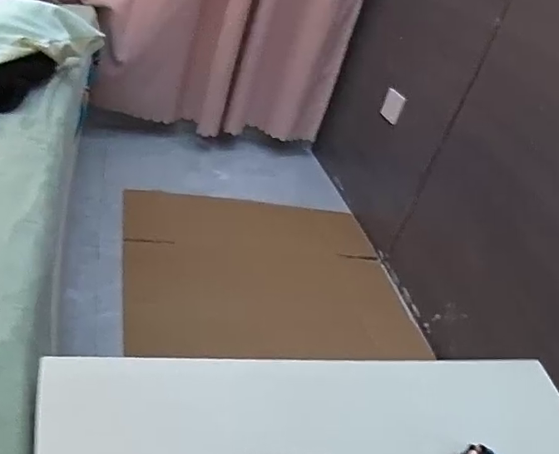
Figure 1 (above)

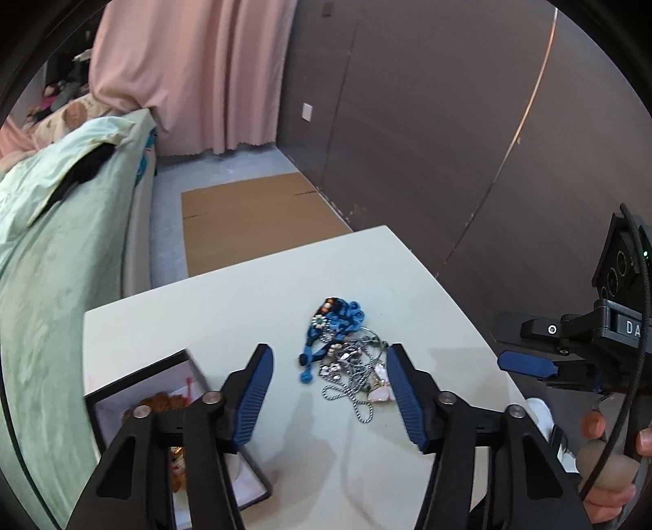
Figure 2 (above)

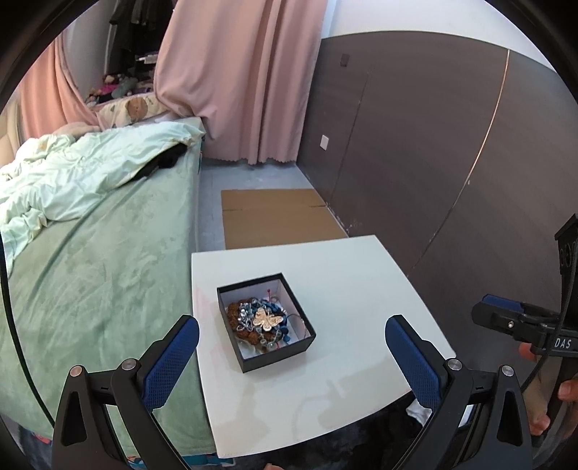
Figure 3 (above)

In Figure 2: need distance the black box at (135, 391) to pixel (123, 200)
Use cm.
54.6
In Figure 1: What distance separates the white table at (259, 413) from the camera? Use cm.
30.9
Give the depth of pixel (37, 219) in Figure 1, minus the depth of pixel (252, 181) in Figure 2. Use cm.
-76.3
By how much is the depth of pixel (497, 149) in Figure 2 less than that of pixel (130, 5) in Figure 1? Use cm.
96.0
